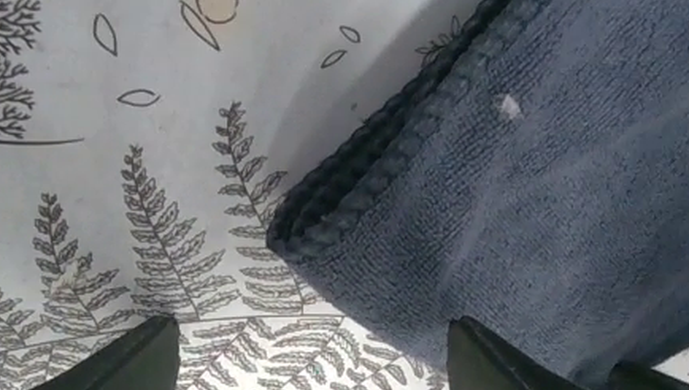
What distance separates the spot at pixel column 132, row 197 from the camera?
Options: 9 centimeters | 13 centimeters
13 centimeters
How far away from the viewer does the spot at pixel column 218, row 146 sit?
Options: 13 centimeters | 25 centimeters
13 centimeters
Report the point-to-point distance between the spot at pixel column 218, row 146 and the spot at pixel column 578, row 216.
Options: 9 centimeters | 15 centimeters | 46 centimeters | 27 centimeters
9 centimeters
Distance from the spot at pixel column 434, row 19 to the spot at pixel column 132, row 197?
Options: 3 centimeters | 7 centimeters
7 centimeters
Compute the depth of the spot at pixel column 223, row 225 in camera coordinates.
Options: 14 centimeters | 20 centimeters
14 centimeters
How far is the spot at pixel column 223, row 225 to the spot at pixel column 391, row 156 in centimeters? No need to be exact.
4 centimeters.
